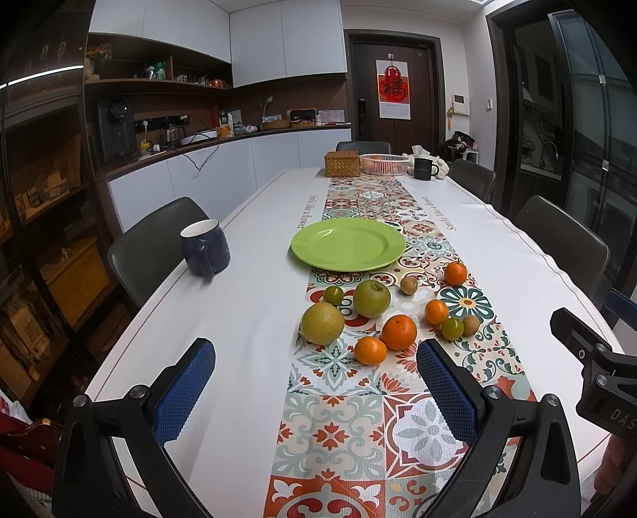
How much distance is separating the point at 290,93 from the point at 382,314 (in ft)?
7.82

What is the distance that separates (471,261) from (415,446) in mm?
370

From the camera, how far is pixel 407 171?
1091 millimetres

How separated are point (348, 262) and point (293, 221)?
10.23 inches

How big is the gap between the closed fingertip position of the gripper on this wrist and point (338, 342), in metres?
0.17

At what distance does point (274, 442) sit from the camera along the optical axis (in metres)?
0.18

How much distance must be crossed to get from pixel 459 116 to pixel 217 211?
2.40m

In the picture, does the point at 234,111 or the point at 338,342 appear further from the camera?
the point at 234,111

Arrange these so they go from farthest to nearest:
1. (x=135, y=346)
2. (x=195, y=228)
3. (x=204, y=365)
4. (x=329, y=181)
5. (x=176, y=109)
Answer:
1. (x=176, y=109)
2. (x=329, y=181)
3. (x=195, y=228)
4. (x=135, y=346)
5. (x=204, y=365)

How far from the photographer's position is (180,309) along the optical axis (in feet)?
1.17

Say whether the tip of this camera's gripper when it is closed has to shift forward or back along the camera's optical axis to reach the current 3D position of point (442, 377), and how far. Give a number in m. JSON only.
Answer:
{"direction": "back", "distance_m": 0.050}

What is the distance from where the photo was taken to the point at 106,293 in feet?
2.62

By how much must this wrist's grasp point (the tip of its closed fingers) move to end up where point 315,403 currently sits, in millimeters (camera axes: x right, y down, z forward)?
(0, 98, 90)

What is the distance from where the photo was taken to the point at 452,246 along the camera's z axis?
46.3 cm

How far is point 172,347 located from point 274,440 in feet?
0.65

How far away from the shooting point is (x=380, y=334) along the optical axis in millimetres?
292

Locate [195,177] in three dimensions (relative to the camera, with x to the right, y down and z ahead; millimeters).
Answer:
(-693, -535, 1216)

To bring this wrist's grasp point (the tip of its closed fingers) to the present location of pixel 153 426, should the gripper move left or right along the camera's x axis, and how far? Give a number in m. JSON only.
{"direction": "left", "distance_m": 0.050}

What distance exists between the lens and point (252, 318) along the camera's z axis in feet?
1.09

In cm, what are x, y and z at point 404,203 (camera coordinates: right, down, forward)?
(27.2, -20.8, 70.0)

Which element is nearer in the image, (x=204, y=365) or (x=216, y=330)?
(x=204, y=365)

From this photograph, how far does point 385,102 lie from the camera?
2002mm

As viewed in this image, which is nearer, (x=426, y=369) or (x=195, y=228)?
(x=426, y=369)

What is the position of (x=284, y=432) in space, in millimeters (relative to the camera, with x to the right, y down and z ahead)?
(-29, 153, 194)

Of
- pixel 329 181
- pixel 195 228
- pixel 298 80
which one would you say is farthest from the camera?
pixel 298 80

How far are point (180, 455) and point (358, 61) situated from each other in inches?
112.85

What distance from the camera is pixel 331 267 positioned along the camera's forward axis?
39.2 cm
